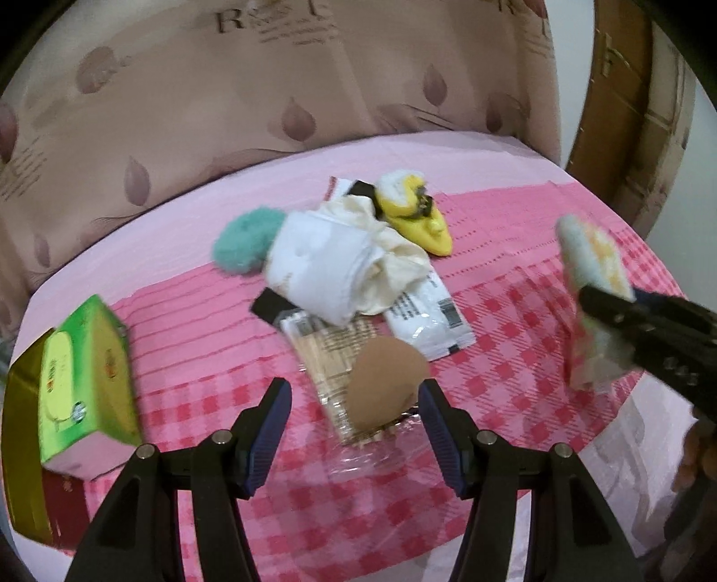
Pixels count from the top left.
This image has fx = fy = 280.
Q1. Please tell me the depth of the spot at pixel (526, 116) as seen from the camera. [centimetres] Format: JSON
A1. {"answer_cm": 38}

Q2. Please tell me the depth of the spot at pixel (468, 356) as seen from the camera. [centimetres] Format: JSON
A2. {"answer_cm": 18}

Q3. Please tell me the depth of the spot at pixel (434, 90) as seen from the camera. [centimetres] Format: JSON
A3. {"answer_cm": 37}

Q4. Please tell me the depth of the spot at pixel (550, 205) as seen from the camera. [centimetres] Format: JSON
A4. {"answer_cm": 30}

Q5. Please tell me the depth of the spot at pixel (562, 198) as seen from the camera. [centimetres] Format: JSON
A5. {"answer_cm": 31}

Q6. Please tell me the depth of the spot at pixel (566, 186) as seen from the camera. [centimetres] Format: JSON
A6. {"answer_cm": 33}

